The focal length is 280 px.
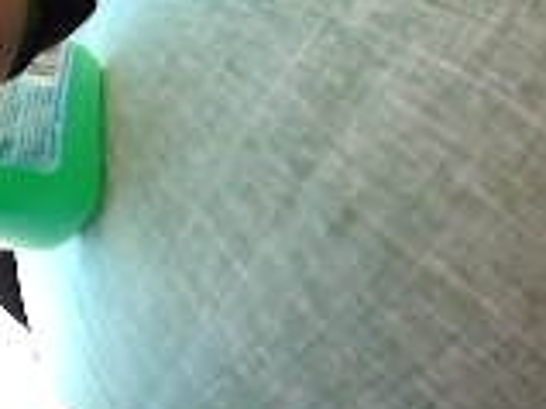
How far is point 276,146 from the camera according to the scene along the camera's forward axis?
0.045 m

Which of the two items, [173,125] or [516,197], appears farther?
[173,125]

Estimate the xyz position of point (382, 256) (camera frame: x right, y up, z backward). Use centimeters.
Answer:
(1.4, -0.7, -3.4)

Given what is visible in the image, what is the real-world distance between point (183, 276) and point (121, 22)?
118 mm

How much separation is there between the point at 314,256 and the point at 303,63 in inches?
1.19

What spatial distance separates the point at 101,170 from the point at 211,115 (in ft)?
0.192

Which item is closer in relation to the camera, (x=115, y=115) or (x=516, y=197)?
(x=516, y=197)

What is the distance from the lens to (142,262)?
0.069 m

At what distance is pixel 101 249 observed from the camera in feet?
0.286

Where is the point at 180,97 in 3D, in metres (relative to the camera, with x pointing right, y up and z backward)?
(-0.023, 0.025, -0.062)

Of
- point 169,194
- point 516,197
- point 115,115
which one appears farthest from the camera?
point 115,115

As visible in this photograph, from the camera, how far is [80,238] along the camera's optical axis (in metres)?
0.102

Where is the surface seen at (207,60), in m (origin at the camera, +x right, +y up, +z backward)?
(-0.015, 0.032, -0.056)

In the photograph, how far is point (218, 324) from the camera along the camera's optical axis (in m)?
0.052

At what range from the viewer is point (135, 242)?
71 mm

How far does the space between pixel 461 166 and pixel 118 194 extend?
0.284 ft

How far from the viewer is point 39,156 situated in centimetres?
6.8

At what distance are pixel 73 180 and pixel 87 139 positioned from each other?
0.051ft

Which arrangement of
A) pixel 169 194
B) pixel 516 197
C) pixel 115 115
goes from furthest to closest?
pixel 115 115, pixel 169 194, pixel 516 197

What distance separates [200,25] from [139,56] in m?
0.035

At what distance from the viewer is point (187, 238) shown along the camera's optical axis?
0.057 m

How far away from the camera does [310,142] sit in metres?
0.041
